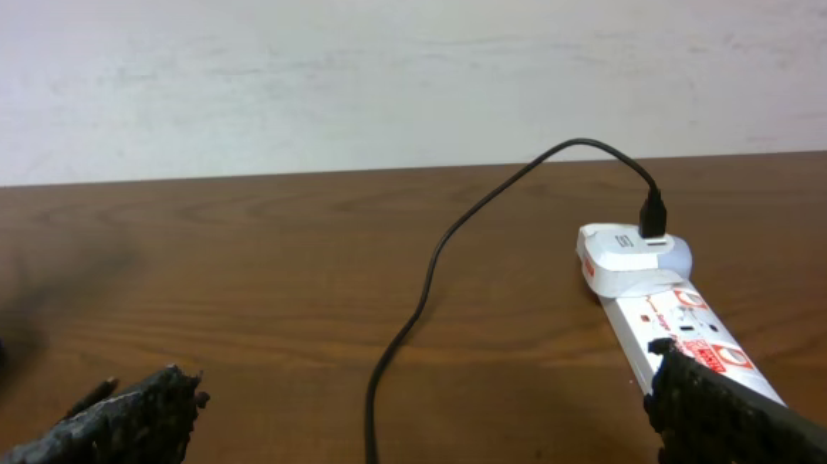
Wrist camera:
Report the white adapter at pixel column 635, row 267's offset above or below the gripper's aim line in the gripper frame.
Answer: Down 0.081 m
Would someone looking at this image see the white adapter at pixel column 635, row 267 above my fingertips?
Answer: Yes
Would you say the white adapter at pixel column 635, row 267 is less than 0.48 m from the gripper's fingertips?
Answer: Yes
